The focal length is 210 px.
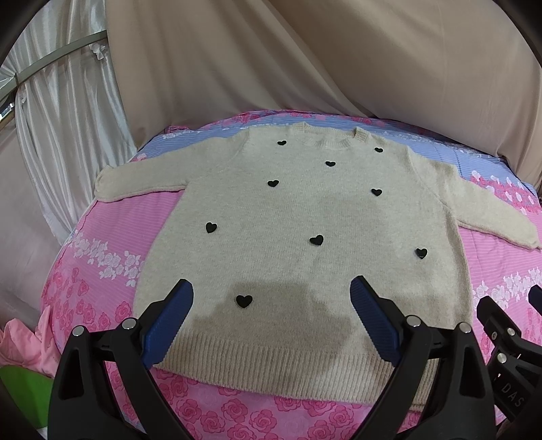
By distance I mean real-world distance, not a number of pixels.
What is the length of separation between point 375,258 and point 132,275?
0.368 meters

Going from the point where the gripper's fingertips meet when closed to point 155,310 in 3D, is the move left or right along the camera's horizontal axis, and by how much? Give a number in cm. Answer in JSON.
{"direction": "left", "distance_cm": 4.9}

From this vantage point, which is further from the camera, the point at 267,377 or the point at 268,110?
the point at 268,110

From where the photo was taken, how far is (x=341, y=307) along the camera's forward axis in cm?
21.6

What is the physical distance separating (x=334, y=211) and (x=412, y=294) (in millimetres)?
171

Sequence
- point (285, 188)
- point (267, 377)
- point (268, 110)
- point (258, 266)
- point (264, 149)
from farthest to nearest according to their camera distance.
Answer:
point (268, 110) > point (264, 149) > point (285, 188) > point (258, 266) > point (267, 377)

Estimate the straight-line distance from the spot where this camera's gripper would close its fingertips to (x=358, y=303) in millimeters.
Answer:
59

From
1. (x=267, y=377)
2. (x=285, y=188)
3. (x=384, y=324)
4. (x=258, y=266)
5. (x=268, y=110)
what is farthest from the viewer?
(x=268, y=110)

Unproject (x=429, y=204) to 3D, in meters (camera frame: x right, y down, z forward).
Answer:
(0.296, -0.035, 0.296)

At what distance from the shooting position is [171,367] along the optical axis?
0.182 meters

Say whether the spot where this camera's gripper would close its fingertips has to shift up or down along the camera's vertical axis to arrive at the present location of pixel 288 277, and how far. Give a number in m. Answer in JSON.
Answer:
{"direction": "down", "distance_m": 0.032}

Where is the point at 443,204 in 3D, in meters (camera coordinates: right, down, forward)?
(0.338, -0.037, 0.292)

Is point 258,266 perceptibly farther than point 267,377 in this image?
Yes

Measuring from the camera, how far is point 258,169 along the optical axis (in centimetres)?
39.2

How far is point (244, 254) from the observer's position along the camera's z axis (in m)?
0.275

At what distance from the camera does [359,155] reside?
1.300ft

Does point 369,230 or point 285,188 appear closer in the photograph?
point 369,230

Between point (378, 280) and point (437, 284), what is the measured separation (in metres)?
0.101

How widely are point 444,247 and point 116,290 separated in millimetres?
537

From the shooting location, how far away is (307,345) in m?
0.194

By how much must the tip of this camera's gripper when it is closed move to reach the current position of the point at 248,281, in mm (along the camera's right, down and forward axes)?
(-25, 37, 119)

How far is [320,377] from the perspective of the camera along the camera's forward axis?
16.7 cm

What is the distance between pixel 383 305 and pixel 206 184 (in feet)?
1.181

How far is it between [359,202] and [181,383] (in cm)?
36.6

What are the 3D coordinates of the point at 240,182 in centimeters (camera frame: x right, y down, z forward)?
(-5.1, -7.5, 37.1)

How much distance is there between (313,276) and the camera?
0.806 feet

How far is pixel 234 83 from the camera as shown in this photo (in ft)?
1.687
